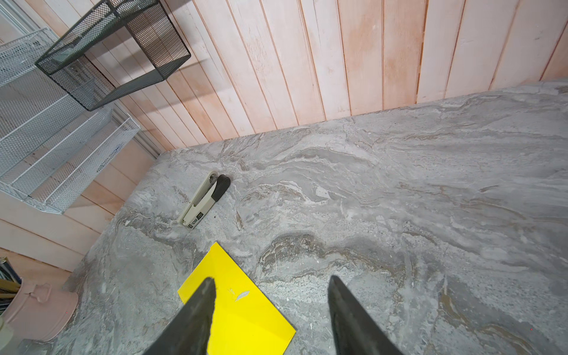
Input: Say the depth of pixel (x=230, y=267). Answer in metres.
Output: 0.369
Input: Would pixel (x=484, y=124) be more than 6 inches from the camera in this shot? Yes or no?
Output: Yes.
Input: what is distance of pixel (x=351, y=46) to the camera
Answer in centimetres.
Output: 41.2
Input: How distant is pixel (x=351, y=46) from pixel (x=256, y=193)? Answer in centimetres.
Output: 35.8
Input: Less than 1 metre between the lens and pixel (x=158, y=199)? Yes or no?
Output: Yes.
